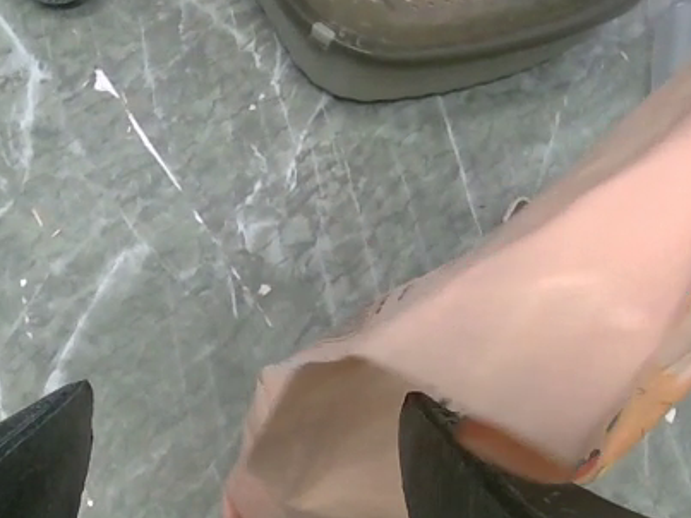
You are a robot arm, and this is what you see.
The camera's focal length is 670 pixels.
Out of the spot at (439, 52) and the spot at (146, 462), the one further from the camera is the spot at (439, 52).
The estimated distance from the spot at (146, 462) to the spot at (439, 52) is 26.7 centimeters.
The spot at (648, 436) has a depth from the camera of 39.2 centimeters.
